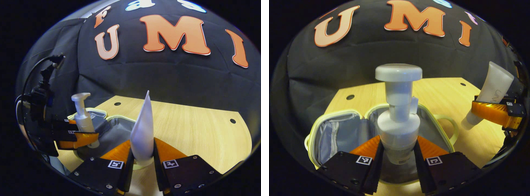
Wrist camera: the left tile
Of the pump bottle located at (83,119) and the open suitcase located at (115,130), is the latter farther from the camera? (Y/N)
Y.
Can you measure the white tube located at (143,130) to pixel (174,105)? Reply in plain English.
The estimated distance from pixel (174,105) to the white tube located at (143,130) is 20.2in.
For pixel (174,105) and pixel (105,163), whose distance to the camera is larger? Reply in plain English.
Ranking pixel (174,105) and pixel (105,163) by depth, the farther comes out as pixel (174,105).
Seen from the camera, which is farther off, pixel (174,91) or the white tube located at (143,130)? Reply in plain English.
In terms of distance to the camera, between pixel (174,91) and the white tube located at (143,130) the larger belongs to pixel (174,91).
